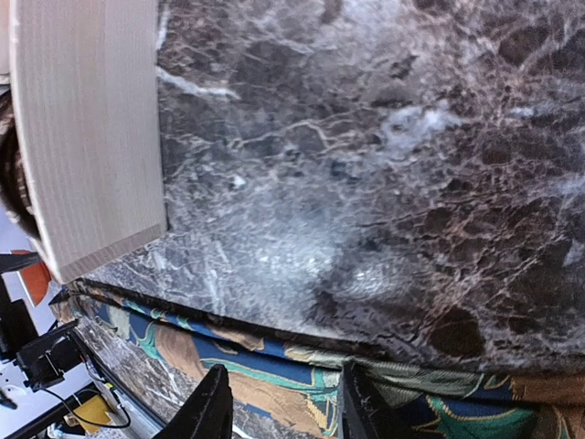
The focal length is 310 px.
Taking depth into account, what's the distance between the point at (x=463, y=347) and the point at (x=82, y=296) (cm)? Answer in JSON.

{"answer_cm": 35}

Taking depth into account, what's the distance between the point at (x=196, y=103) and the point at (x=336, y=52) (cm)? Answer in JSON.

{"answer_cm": 5}

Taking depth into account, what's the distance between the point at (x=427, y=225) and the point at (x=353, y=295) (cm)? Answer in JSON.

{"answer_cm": 3}

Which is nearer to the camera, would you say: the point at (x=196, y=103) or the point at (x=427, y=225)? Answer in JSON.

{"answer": "point at (x=427, y=225)"}

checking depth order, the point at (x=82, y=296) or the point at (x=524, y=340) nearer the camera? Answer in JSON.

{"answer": "point at (x=524, y=340)"}

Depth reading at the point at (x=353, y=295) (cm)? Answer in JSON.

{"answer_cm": 9}

